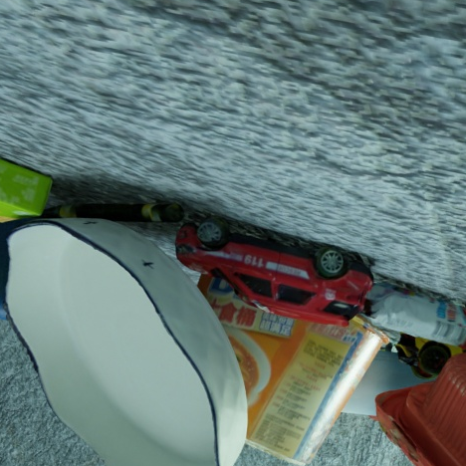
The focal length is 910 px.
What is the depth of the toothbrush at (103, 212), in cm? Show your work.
Opposite edges: (42, 212), (185, 212)
Real span across the view ≈ 9.0 cm
Span in the image = 185 − 42 = 143 px
Depth = focal length × real span ÷ span in the image = 910 × 9.0 ÷ 143 = 57.3 cm
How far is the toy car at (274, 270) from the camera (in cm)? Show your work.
Opposite edges: (175, 248), (368, 294)
Real span across the view ≈ 11.9 cm
Span in the image = √((368 − 175)² + (294 − 248)²) = 198 px
Depth = focal length × real span ÷ span in the image = 910 × 11.9 ÷ 198 = 54.7 cm
